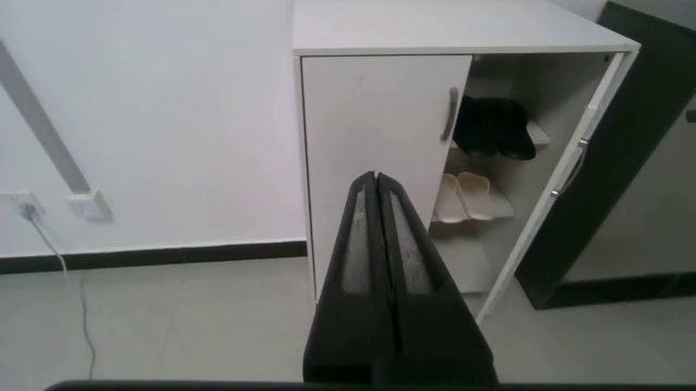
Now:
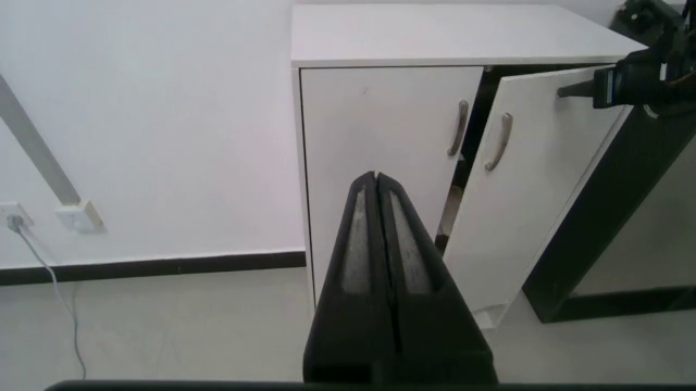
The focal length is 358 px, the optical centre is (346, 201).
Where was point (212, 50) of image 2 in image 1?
[218, 44]
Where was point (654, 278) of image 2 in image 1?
[643, 266]
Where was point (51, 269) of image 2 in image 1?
[62, 257]
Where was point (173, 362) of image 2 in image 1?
[179, 346]
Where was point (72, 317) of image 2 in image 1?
[81, 304]
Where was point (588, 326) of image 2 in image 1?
[581, 313]
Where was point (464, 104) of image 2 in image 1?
[455, 91]
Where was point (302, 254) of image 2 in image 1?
[303, 244]
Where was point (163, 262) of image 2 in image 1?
[169, 251]
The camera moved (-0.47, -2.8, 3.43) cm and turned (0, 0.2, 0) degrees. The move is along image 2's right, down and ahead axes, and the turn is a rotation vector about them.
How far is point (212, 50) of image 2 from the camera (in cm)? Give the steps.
In image 1: (218, 44)
Lens distortion: small
Without the rotation = (218, 44) rotated by (0, -0.2, 0) degrees = (217, 44)
Parallax in y = 44 - 50 = -6 px, too small to triangulate
Depth by eye ≈ 68.1 cm
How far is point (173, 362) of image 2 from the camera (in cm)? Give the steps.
In image 1: (179, 346)
Lens distortion: small
Without the rotation = (179, 346) rotated by (0, -0.2, 0) degrees = (177, 346)
Parallax in y = 346 - 362 = -16 px
Pixels from centre = 346 - 201 = 145 px
Depth = (focal length × move down - pixels from centre × move ahead) / parallax = (358 × (-2.8) - 145 × 3.43) / (-16) = (-1002.4 - 497.35) / (-16) = -1499.75 / (-16) = 93.7 cm
